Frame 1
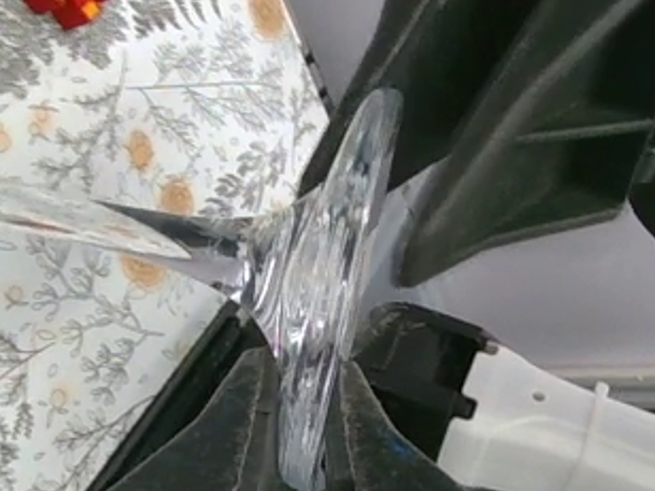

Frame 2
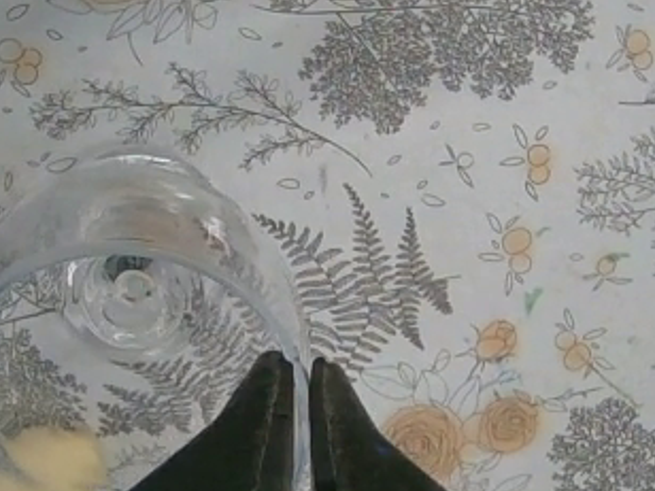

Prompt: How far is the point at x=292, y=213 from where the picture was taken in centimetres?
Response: Close to 33.6 cm.

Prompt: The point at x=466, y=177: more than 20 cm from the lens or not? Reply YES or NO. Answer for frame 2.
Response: YES.

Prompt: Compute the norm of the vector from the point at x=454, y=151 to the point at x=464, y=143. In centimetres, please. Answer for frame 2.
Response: It's about 0.5 cm.

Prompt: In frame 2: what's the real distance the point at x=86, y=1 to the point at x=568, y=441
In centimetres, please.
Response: Around 27.5 cm.

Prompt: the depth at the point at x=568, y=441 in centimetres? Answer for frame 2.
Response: Estimated at 37.5 cm.

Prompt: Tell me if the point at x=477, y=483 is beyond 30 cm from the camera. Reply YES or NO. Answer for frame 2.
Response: YES.

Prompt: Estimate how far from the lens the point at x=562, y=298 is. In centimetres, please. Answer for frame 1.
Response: 74.7 cm or so.

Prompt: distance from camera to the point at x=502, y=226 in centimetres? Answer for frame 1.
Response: It's 17.7 cm away.

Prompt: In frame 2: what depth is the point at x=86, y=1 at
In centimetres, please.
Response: Roughly 30.9 cm from the viewpoint.

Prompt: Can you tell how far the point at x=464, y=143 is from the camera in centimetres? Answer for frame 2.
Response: It's 34.2 cm away.

